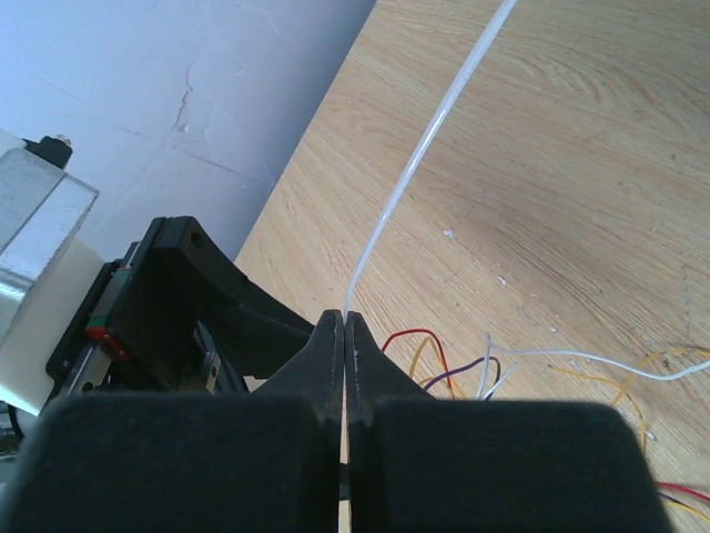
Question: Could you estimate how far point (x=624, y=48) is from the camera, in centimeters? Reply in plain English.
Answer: Point (x=624, y=48) lies at roughly 29.7 cm from the camera.

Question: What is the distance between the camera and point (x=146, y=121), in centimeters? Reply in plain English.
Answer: Point (x=146, y=121) sits 53.9 cm from the camera.

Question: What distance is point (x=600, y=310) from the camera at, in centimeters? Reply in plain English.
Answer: Point (x=600, y=310) sits 27.7 cm from the camera.

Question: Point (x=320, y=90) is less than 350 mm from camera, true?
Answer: No

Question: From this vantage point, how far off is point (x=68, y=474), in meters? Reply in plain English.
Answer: Point (x=68, y=474) is at a depth of 0.030 m.

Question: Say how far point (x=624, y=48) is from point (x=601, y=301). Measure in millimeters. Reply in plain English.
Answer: The distance from point (x=624, y=48) to point (x=601, y=301) is 176 mm.

